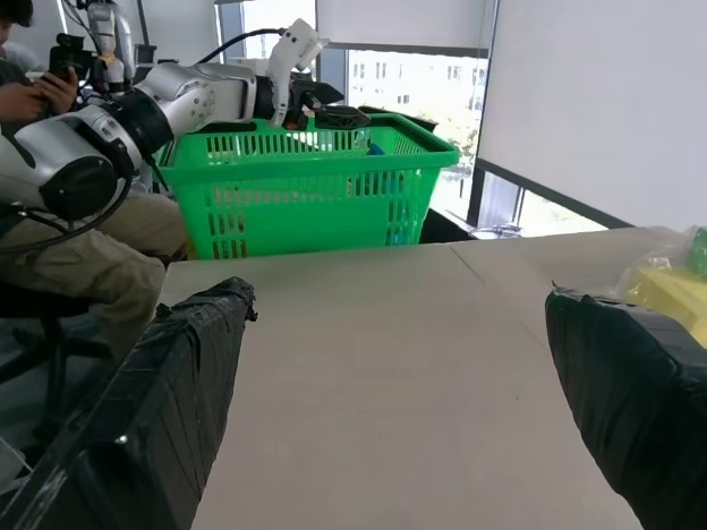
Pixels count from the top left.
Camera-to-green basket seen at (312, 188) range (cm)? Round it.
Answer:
About 51 centimetres.
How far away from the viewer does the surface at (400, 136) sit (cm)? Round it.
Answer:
Estimated at 73 centimetres.
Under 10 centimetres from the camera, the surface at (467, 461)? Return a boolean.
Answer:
false
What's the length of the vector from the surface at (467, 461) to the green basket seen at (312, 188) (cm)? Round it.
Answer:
Close to 34 centimetres.
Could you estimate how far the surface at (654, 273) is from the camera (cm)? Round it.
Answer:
40 centimetres from the camera.
